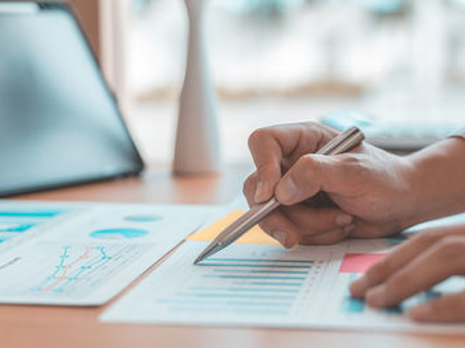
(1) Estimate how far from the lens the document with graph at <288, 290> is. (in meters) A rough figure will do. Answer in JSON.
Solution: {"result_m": 0.66}
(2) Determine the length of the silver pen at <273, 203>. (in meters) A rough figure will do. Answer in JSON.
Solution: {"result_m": 0.15}
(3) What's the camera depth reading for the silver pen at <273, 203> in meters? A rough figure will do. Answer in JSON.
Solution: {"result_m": 0.75}
